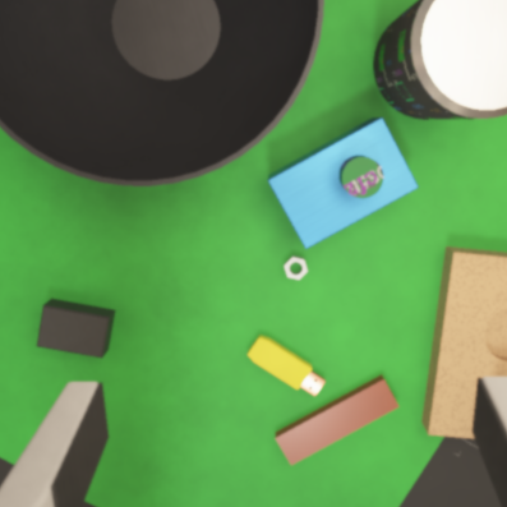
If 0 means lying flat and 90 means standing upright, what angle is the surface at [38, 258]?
0°
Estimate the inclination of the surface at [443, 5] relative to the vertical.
90°
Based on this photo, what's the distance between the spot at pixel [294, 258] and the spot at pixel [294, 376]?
8 cm
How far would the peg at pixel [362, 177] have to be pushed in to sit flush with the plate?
2 cm
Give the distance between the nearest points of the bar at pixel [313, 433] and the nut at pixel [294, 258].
8 cm
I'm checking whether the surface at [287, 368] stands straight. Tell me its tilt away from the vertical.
90°
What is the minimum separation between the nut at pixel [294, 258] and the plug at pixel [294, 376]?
4 cm
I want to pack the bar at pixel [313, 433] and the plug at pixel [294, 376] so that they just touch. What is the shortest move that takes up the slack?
1 cm
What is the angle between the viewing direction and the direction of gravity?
11°
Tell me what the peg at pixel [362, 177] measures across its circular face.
2 cm
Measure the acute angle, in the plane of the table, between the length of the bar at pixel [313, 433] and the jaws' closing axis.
29°
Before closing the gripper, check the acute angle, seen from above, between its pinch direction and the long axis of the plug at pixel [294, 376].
35°
